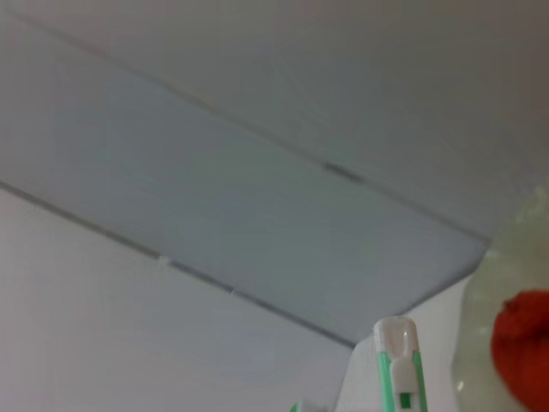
Q: Estimate the distance from the camera to the surface at (188, 329).
A: About 82.6cm
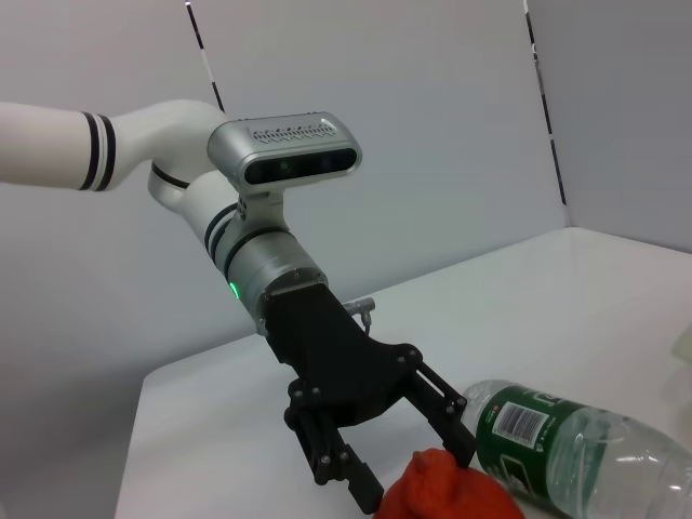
Q: Estimate the distance from the camera to the surface at (372, 253).
A: About 86.4cm
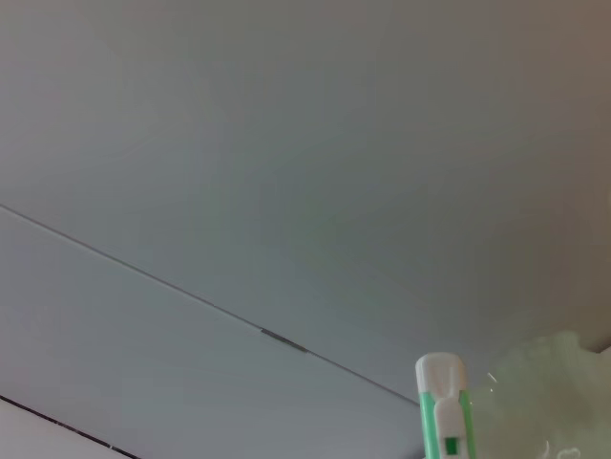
Q: Estimate the distance from the camera to the surface at (73, 404).
A: About 73.9cm
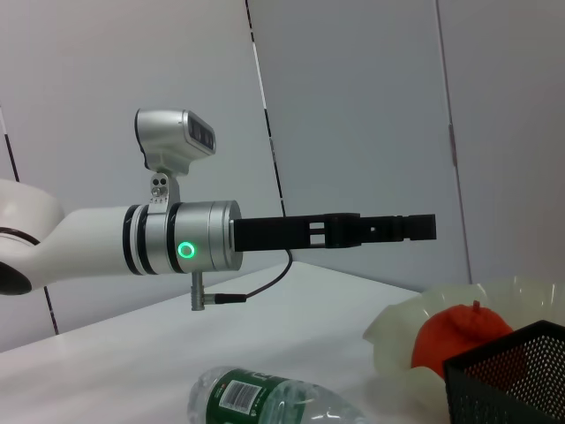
Q: Estimate the distance from the camera to the surface at (262, 209).
A: About 93.5cm
